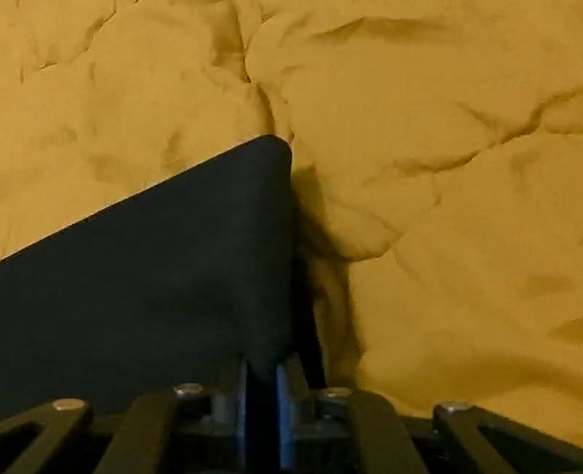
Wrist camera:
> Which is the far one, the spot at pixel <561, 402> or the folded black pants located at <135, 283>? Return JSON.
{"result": "folded black pants located at <135, 283>"}
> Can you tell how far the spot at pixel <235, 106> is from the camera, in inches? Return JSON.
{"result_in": 11.3}
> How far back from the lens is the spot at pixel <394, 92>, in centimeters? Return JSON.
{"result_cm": 24.0}
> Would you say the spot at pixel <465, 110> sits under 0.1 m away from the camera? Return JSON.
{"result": false}
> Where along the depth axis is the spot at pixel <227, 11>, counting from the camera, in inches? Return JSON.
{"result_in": 14.0}
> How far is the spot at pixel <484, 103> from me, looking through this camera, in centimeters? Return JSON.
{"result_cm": 21.1}
